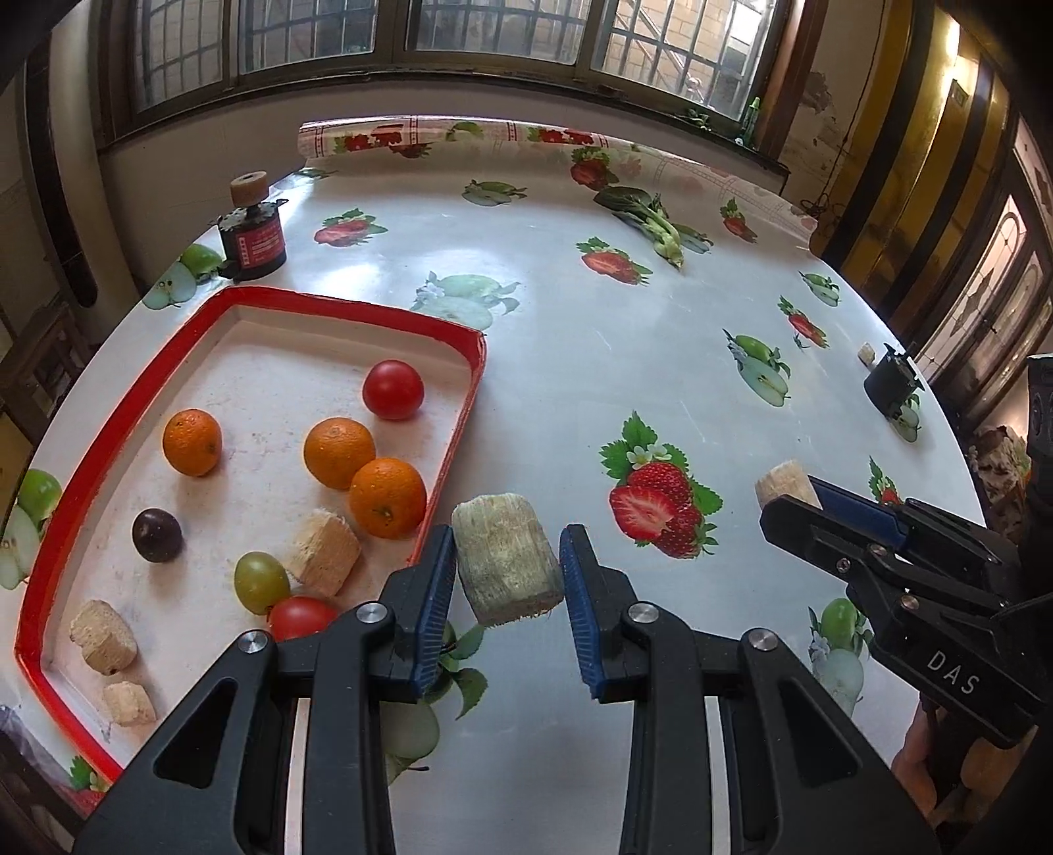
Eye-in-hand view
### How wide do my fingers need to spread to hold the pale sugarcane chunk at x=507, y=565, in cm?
Around 2.7 centimetres

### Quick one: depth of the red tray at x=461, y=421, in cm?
Around 19.1 centimetres

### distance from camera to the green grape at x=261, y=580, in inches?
Around 5.3 inches

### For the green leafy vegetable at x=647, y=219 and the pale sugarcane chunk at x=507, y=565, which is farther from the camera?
The green leafy vegetable

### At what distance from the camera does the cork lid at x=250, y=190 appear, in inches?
Around 9.2 inches

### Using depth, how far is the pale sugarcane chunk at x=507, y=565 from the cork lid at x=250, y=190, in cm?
Around 33.4 centimetres

